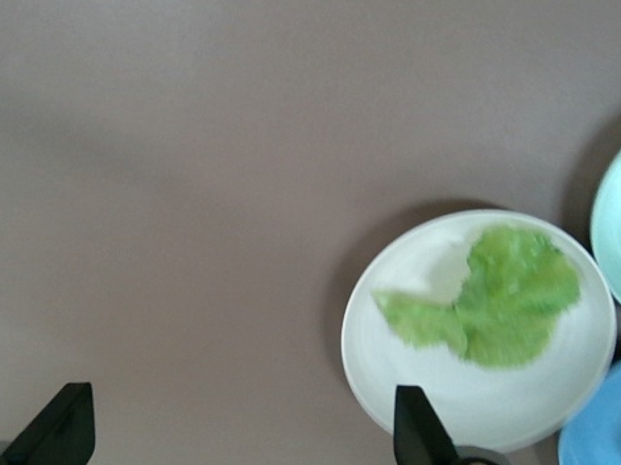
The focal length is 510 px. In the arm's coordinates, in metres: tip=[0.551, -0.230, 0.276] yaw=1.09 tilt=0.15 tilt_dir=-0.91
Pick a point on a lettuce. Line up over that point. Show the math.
Lettuce: pixel (499, 326)
Spot straight below the gripper: (284, 218)
Error right in the picture ≈ 0.180 m
Error up in the picture ≈ -0.088 m
Picture right, in the arm's axes = (cos(yaw), sin(yaw)) = (cos(1.09), sin(1.09)) = (0.462, 0.887)
Picture up, in the arm's axes = (-sin(yaw), cos(yaw)) = (-0.887, 0.462)
Move = error right × picture right + error up × picture up = 0.180 × (0.462, 0.887) + (-0.088) × (-0.887, 0.462) = (0.161, 0.119) m
Target = tip + move = (0.551, -0.230) + (0.161, 0.119) = (0.712, -0.111) m
Distance to move = √(0.161² + 0.119²) = 0.200 m
Lined up before the move (within 0.02 m)? 0.200 ≥ 0.02, so no
